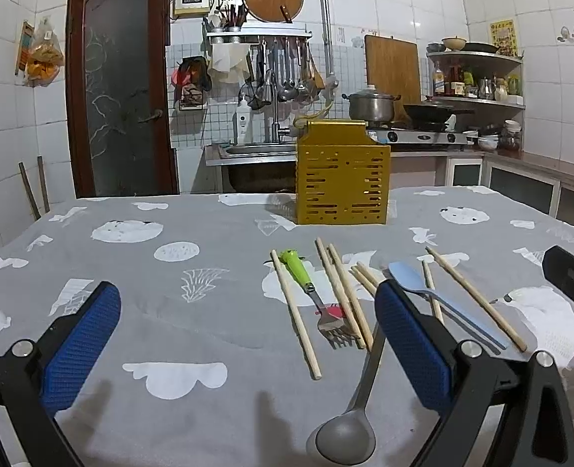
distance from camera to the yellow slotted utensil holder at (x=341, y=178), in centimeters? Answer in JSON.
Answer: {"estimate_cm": 47.4}
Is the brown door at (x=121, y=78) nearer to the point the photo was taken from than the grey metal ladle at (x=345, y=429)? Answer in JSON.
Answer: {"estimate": false}
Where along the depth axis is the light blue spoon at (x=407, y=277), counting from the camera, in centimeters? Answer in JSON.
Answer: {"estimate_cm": 32.5}
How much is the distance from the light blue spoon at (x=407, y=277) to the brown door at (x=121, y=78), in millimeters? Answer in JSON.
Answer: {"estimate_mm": 1750}
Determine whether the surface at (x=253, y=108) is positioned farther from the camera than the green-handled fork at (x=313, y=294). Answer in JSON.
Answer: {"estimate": true}
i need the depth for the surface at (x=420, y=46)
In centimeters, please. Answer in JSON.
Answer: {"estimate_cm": 174.9}
